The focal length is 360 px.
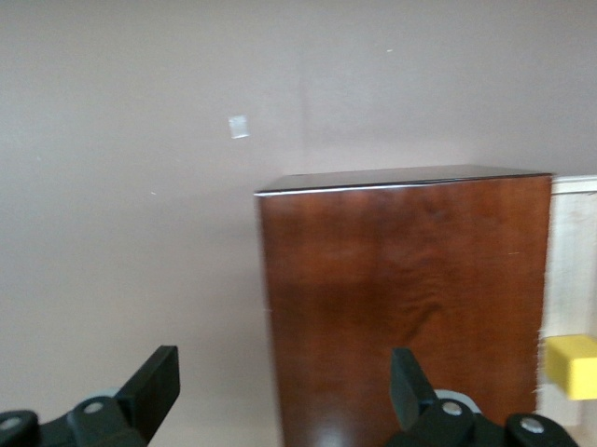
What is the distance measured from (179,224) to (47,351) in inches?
13.20

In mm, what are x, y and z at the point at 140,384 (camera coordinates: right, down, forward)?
(-56, 55, 125)

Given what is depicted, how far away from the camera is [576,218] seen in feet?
1.342

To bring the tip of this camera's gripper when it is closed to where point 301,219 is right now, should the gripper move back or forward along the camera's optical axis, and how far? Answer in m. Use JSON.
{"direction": "forward", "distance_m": 0.159}

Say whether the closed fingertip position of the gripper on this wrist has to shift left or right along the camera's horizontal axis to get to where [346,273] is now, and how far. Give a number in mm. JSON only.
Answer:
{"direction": "right", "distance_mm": 51}

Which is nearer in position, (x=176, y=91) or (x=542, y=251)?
(x=542, y=251)

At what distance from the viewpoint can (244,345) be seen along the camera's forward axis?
583mm

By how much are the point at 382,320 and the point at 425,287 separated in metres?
0.050

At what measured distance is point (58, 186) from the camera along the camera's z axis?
550 mm

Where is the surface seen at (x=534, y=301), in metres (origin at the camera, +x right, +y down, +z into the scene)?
(0.212, 0.067, 0.325)

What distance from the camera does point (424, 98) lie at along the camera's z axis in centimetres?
48.8

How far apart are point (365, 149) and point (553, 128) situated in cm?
25.4

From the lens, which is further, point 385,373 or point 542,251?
point 385,373

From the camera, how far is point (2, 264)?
0.584m

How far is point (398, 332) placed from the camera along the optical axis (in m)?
0.338

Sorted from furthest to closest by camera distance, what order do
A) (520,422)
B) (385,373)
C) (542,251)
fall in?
(385,373), (542,251), (520,422)

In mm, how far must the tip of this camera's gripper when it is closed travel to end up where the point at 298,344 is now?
190

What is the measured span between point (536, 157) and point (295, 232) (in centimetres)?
38.2

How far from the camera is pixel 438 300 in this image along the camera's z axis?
0.330 metres

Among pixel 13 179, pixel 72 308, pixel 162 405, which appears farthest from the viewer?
pixel 72 308

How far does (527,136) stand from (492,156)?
0.052 metres

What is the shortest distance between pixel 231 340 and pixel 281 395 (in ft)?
0.790

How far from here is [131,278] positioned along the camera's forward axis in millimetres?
572

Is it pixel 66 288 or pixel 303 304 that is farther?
pixel 66 288

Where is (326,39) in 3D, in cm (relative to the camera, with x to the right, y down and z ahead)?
(3.4, -25.2, 48.1)

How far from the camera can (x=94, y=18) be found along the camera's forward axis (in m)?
0.496

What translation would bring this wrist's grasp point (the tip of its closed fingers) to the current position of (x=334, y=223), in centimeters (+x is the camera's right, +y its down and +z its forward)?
(4.0, -6.5, 15.8)
